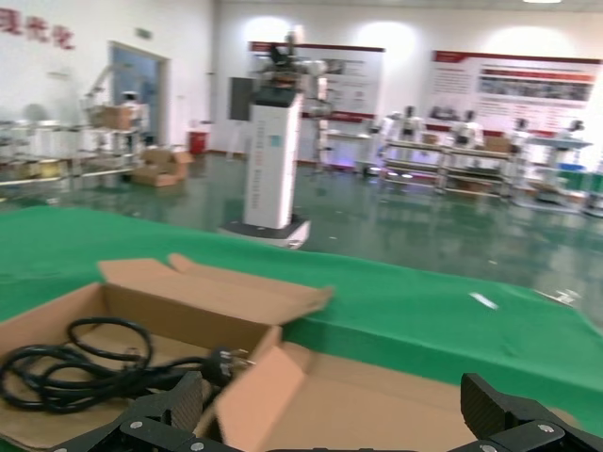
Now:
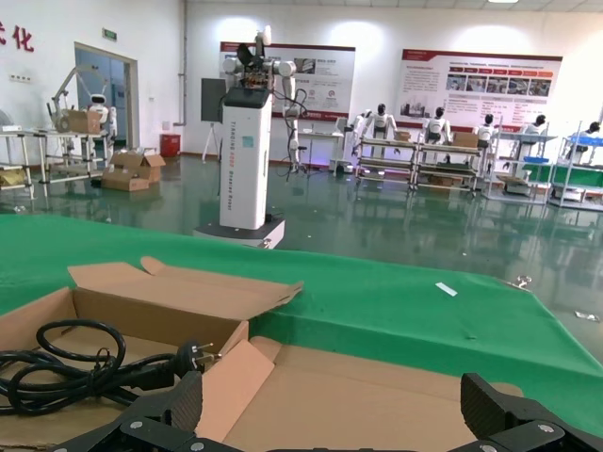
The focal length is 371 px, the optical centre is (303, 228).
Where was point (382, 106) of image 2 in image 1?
[410, 108]
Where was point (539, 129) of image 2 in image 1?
[574, 135]
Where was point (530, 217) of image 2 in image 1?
[563, 226]
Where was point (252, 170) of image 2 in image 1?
[277, 170]
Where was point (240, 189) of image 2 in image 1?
[265, 188]
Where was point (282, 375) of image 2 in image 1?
[313, 385]
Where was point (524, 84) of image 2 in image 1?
[560, 88]
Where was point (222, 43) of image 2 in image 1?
[252, 43]
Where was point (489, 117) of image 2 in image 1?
[521, 121]
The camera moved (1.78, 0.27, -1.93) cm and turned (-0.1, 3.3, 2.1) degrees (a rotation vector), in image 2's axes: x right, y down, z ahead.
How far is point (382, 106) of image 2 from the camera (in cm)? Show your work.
In image 1: (410, 108)
Lens distortion: small
Without the rotation = (410, 108) rotated by (0.1, -3.3, -2.1) degrees = (383, 106)
Disparity in x = 383 − 382 = 1 px, too small to triangulate
Depth ≈ 600.7 cm
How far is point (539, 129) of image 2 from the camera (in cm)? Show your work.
In image 1: (574, 135)
Lens distortion: small
Without the rotation = (574, 135) rotated by (0.1, -3.3, -2.1) degrees = (539, 129)
Disparity in x = 539 − 539 = 0 px, too small to triangulate
Depth ≈ 555.5 cm
